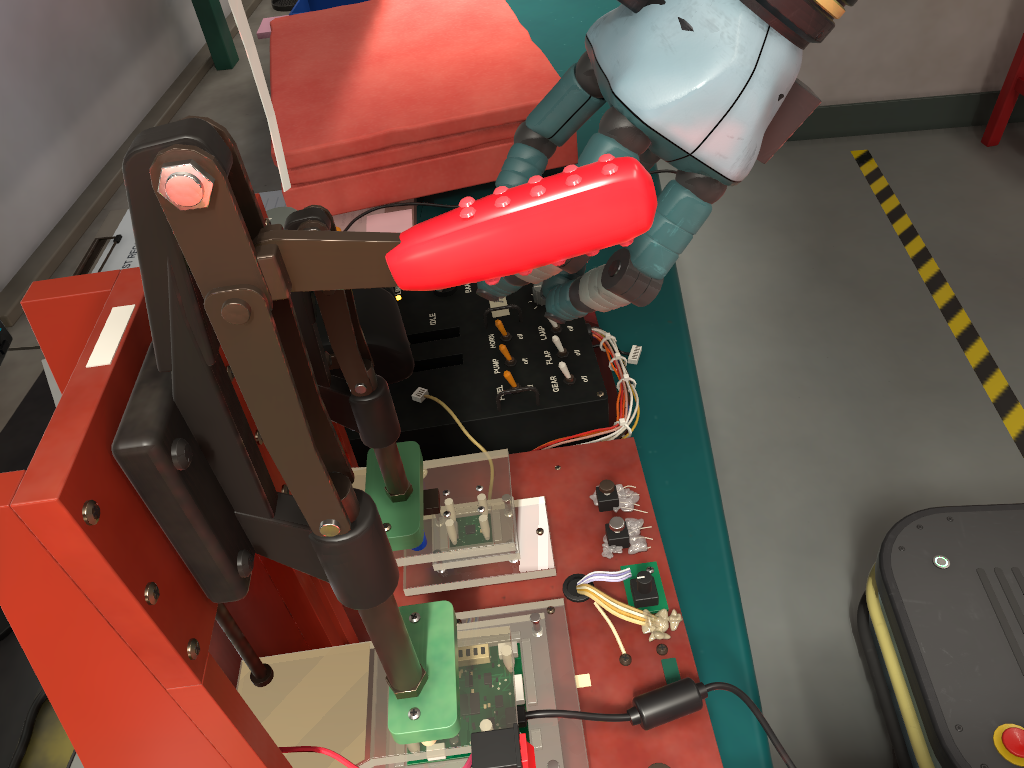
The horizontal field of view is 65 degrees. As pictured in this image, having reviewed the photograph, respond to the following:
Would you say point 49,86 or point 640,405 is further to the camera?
point 49,86

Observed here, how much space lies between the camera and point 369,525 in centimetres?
28.2

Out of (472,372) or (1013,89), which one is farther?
(1013,89)

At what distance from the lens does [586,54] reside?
12.68 inches

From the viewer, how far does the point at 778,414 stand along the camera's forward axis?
164.4 cm

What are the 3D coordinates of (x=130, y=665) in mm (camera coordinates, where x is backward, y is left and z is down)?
(-249, 117, 87)

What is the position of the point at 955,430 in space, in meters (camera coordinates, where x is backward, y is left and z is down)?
(-1.563, -0.858, 0.090)

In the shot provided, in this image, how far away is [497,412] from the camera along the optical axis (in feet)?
1.891

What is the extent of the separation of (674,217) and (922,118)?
2486 mm

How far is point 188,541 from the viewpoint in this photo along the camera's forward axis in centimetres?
24.8

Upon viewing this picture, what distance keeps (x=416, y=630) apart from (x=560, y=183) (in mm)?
258

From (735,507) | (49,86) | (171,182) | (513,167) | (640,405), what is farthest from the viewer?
(735,507)

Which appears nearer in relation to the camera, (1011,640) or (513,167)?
(513,167)

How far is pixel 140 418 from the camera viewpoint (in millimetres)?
227

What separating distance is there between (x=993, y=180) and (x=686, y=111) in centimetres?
231.7

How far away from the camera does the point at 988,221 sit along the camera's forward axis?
2.043 meters

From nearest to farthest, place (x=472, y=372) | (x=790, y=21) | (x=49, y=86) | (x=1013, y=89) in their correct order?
(x=790, y=21) → (x=472, y=372) → (x=49, y=86) → (x=1013, y=89)

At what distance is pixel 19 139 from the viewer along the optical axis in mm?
905

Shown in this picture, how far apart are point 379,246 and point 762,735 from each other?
0.385m

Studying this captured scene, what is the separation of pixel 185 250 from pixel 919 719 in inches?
43.49

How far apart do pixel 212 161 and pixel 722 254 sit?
6.545 ft

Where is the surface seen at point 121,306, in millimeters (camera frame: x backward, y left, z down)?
(-253, 122, -24)

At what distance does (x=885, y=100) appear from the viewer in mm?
2360
